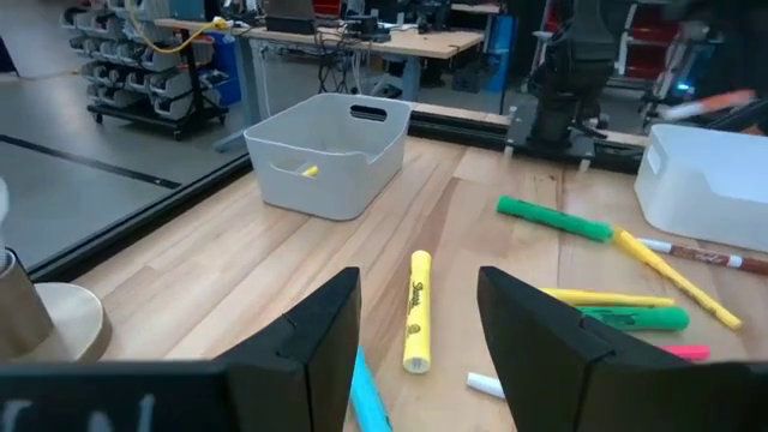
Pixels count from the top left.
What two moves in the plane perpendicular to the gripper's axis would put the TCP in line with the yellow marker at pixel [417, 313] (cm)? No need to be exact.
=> 1 to the right, then 11 down
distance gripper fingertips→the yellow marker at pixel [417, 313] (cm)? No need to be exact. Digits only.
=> 19
